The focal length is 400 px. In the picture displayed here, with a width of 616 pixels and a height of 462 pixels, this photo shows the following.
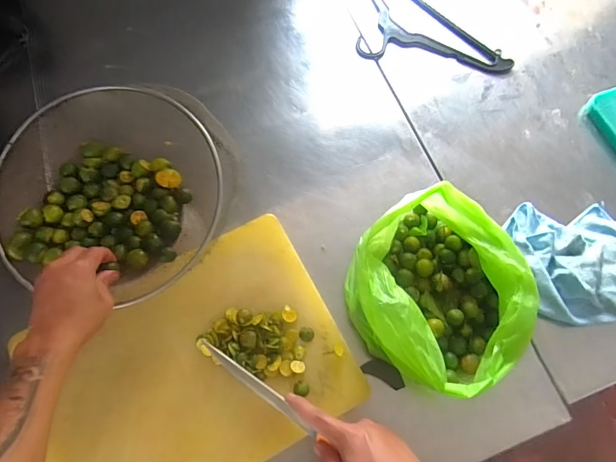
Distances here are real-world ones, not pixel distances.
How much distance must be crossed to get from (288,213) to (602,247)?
1.592 feet

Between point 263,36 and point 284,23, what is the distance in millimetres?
50

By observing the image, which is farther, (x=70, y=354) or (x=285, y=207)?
(x=285, y=207)

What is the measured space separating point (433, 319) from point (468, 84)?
0.449 metres

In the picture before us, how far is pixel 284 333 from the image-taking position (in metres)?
0.543

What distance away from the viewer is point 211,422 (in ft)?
1.695

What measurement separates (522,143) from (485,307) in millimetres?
312

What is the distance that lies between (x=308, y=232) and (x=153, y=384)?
30.1cm

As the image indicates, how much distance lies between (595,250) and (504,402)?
0.274 m

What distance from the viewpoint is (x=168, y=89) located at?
0.589m

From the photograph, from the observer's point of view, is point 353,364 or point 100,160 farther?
point 100,160

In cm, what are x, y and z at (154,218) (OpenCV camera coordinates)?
(-21.2, -1.7, 55.7)

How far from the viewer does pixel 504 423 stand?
51.1 cm

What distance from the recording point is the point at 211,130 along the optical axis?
1.898 ft

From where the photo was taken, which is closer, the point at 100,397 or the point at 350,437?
the point at 350,437

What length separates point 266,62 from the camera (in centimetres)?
75.0

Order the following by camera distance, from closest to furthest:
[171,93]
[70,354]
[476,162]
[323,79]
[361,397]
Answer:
[70,354], [361,397], [171,93], [476,162], [323,79]

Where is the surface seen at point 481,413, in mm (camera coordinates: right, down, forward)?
(232, 243, 519)

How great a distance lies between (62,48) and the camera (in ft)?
2.816

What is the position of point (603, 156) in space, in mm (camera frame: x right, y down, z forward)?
(505, -128, 657)

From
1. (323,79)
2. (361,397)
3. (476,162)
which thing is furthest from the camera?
(323,79)

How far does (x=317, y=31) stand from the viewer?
0.768 m

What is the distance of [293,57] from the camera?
0.748 m
